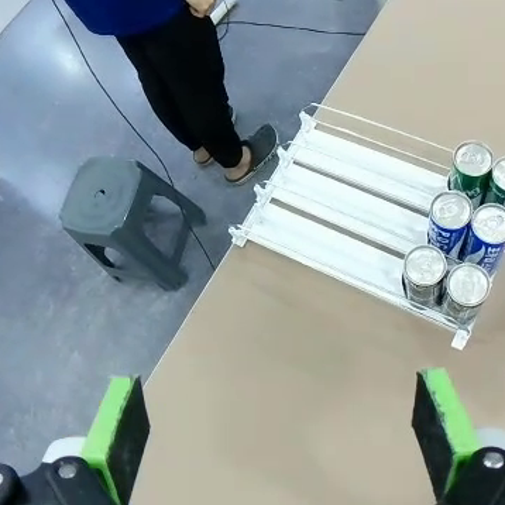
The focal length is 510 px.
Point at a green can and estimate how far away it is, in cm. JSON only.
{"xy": [471, 160], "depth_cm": 60.4}
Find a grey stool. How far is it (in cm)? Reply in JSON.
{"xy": [112, 192], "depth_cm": 145.3}
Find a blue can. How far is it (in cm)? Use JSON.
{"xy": [491, 233], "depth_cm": 56.1}
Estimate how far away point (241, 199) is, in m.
1.857
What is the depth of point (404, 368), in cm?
65.9
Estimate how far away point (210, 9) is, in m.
1.184
